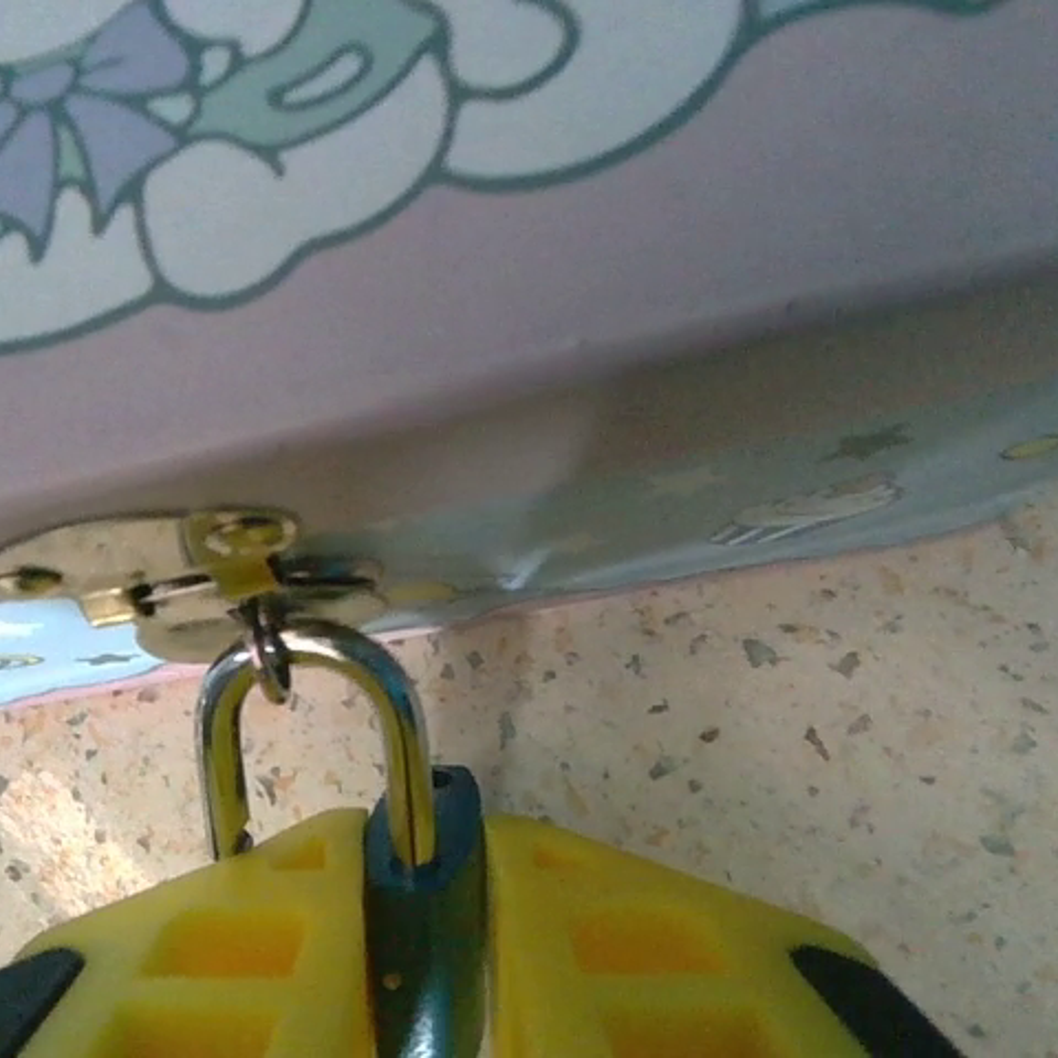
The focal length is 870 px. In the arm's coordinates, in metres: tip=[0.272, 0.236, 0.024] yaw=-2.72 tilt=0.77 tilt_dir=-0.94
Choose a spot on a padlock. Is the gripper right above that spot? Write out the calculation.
Padlock: pixel (426, 865)
Going straight down, the gripper lands at: (430, 858)
Offset right in the image ≈ 0.002 m
Offset up in the image ≈ 0.000 m
Image right, in the arm's axes = (cos(yaw), sin(yaw)) = (cos(-2.72), sin(-2.72)) = (-0.912, -0.409)
Image up, in the arm's axes = (-sin(yaw), cos(yaw)) = (0.409, -0.912)
Move = offset right × image right + offset up × image up = 0.002 × (-0.912, -0.409) + 0.000 × (0.409, -0.912) = (-0.002, -0.001) m
Goal = tip + move = (0.272, 0.236) + (-0.002, -0.001) = (0.270, 0.235) m
Distance to move = √((-0.002)² + (-0.001)²) = 0.002 m
Lined up (within 0.02 m)? 0.002 < 0.02, so yes
